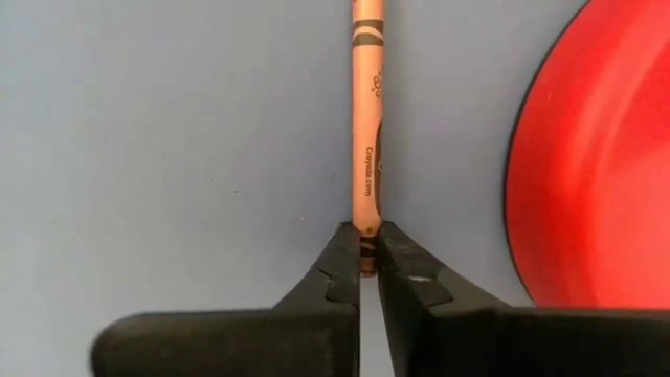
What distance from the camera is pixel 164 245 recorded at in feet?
0.357

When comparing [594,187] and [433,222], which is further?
[433,222]

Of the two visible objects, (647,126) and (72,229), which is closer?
(647,126)

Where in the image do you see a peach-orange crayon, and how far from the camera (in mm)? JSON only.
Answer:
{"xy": [367, 125], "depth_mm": 95}

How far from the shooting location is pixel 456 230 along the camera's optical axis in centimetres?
10.9

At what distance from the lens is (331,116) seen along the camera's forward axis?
100 millimetres

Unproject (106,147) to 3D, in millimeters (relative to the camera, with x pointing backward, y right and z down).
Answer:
(-101, -68, -13)

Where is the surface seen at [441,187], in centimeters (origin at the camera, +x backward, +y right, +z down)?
(-10.6, 3.3, 0.0)

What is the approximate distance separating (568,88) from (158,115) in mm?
115

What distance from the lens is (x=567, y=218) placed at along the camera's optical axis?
0.092 metres

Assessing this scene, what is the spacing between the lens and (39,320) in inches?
4.51

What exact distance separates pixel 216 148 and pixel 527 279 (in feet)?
0.351

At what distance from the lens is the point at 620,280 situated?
88mm

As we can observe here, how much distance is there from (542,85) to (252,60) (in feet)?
0.273

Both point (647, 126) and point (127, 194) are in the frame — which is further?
point (127, 194)

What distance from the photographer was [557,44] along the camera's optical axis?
0.097m

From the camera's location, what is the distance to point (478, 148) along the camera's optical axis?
0.339 feet

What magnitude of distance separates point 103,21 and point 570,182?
0.134 meters
